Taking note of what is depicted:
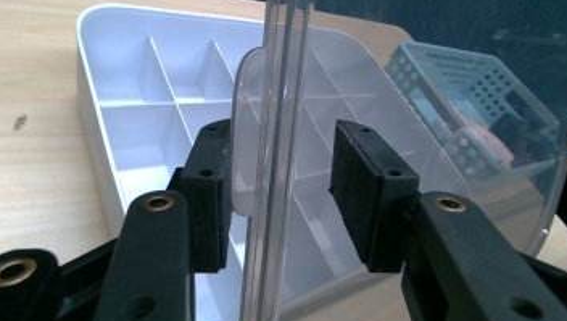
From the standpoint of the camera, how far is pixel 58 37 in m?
0.308

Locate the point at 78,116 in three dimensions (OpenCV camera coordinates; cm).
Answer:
(-16.9, -3.6, 27.6)

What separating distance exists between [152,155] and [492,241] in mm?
263

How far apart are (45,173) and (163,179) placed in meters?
0.083

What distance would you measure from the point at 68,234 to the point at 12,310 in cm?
20.8

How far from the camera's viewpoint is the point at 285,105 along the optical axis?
8.9cm

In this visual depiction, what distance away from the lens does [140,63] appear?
0.300m

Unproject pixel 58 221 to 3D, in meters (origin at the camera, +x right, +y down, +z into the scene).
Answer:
(-0.152, 0.041, 0.227)

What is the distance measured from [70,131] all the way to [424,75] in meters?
0.255

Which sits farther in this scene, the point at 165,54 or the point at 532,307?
the point at 165,54

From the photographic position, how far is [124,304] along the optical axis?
4.8 centimetres

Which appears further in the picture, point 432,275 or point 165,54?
point 165,54

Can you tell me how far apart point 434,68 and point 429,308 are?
5.06 inches

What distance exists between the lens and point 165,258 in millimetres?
57

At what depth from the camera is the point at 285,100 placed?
0.089 meters

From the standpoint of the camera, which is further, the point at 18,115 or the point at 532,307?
the point at 18,115

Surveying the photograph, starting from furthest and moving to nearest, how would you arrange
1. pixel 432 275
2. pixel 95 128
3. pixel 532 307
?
pixel 95 128 → pixel 432 275 → pixel 532 307

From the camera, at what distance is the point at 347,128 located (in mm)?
102

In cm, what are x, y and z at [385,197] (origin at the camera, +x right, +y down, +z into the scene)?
(2.2, 0.8, 7.8)

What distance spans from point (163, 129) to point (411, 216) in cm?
23.5

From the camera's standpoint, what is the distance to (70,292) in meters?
0.060

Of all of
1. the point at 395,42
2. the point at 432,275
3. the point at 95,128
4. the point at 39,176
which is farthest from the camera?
the point at 39,176

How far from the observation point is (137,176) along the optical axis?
27.1cm
